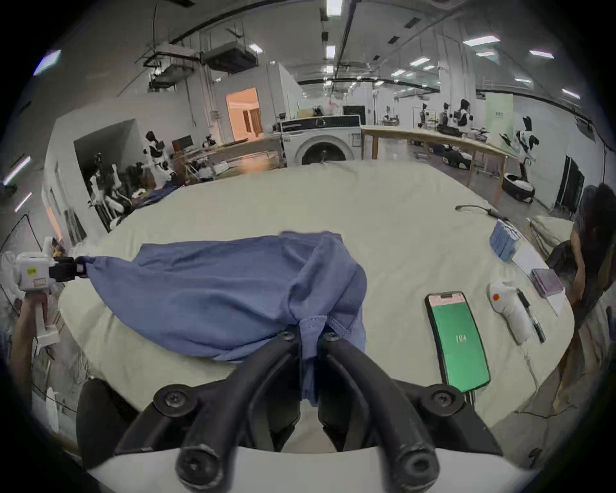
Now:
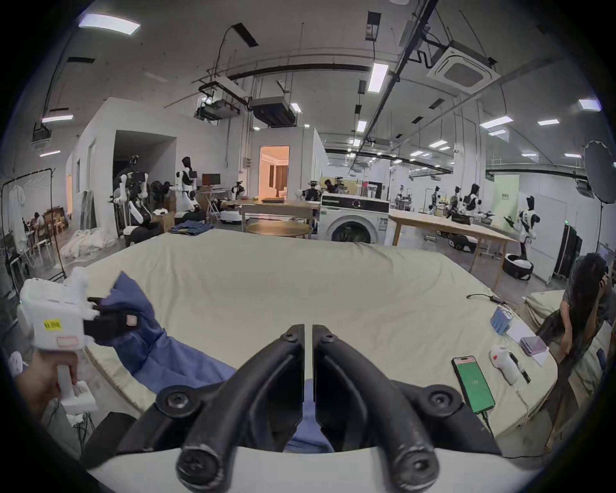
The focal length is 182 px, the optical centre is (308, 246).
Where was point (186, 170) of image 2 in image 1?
[152, 144]
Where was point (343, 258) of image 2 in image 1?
[299, 180]
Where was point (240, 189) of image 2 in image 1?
[211, 142]
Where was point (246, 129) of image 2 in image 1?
[205, 83]
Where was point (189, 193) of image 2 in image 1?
[162, 164]
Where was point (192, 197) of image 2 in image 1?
[165, 167]
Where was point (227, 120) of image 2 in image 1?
[183, 81]
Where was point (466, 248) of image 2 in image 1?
[462, 166]
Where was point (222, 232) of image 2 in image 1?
[185, 189]
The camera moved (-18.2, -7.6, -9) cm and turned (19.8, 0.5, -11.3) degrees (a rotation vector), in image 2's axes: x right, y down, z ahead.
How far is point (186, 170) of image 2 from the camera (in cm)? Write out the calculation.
Match in image 1: (152, 144)
Lens distortion: too large to triangulate
Depth ≈ 305.2 cm
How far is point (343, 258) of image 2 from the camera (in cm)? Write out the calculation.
Match in image 1: (299, 180)
Lens distortion: small
With the camera's turn undone = (299, 180) rotated by (-19.8, -0.5, 11.3) degrees = (304, 245)
Disparity in x = 304 − 343 = -39 px
Pixels from centre = 304 − 308 = -4 px
Depth = (focal length × move right − pixels from centre × move ahead) / disparity = (182 × (-18.2) − (-4) × (-9)) / (-39) = (-3312.4 − 36) / (-39) = -3348.4 / (-39) = 85.9 cm
